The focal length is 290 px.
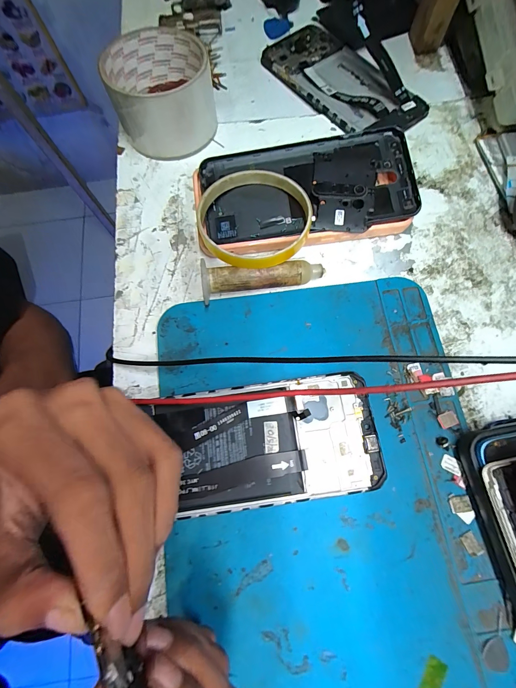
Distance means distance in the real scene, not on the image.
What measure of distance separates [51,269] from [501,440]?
76.84 inches

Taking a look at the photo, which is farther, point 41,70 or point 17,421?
point 41,70

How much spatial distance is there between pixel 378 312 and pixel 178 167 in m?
0.21

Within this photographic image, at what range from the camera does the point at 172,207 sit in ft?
0.80

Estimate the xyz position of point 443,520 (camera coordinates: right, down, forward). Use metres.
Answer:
(0.112, 0.106, 0.177)

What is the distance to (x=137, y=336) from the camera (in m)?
0.21

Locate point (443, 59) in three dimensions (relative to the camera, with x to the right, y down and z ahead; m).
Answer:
(0.183, -0.281, 0.290)

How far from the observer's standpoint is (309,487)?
7.06 inches

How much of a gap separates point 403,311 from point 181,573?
0.729 feet

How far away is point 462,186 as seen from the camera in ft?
0.81

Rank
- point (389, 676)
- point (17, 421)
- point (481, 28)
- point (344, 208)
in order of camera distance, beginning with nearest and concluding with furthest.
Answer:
point (17, 421) < point (389, 676) < point (344, 208) < point (481, 28)

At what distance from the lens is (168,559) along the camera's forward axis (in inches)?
6.85

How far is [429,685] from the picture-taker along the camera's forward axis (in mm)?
156

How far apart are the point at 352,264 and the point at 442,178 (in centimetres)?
11.4

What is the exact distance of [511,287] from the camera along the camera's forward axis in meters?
0.22

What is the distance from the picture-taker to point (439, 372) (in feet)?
0.66

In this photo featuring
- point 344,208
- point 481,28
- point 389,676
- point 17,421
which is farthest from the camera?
point 481,28

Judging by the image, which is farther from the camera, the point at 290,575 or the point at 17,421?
the point at 290,575

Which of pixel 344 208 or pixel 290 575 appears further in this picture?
pixel 344 208

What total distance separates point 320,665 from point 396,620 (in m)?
0.05

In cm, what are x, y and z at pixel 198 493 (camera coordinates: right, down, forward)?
(-3.5, 8.9, 17.5)

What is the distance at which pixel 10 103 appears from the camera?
75.3cm

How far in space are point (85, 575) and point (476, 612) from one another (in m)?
0.21
